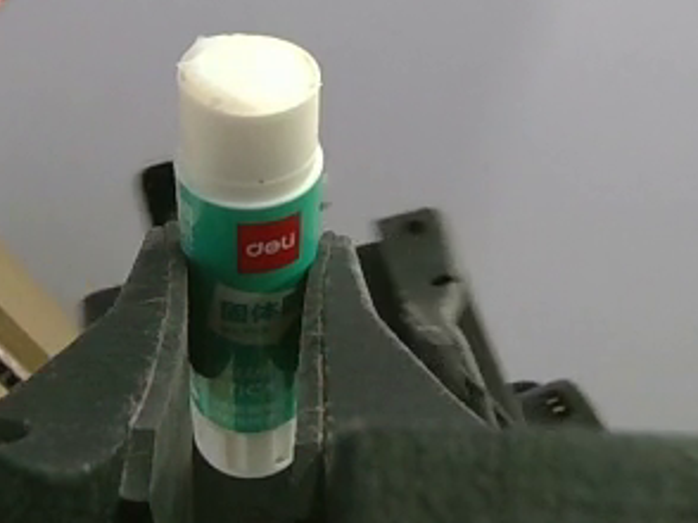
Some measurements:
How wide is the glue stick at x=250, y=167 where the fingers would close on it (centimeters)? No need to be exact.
Around 2 centimeters.
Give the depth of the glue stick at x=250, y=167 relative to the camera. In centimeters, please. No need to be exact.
Around 11 centimeters.
